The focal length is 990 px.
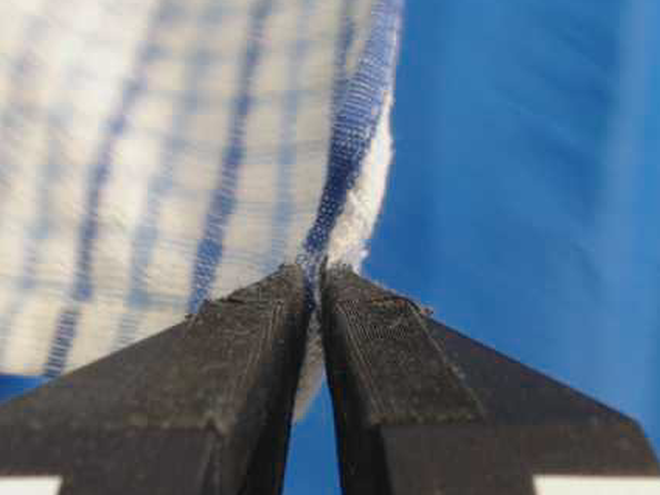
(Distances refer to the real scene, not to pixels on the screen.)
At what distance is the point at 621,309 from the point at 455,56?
0.086 metres

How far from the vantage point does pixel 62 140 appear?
0.257 meters

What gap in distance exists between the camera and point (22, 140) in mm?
257

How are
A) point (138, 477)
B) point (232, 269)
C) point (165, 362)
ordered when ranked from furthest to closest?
point (232, 269) → point (165, 362) → point (138, 477)

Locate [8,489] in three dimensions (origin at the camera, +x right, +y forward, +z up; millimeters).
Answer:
(-25, 77, -19)

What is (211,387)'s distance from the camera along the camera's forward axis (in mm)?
103

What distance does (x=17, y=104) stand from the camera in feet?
0.848

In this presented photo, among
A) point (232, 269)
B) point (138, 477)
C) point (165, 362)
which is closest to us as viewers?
point (138, 477)

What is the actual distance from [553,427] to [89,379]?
0.158ft

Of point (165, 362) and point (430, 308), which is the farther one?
point (430, 308)

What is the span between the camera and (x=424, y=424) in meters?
0.094

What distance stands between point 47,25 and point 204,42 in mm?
43

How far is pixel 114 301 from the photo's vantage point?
24.7 cm

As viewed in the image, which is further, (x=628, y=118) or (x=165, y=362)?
(x=628, y=118)

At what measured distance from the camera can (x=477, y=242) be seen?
0.889 ft

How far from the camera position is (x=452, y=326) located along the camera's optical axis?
26.2cm

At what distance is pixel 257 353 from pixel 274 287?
0.030m

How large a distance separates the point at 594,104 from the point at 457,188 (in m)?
0.051

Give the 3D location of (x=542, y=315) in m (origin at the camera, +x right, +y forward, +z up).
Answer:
(0.057, 0.268, -0.018)

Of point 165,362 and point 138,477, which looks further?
point 165,362

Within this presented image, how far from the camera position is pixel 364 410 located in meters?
0.098

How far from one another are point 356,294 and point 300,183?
0.119m

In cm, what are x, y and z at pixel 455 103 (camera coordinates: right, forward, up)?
(3.6, 28.3, 4.1)
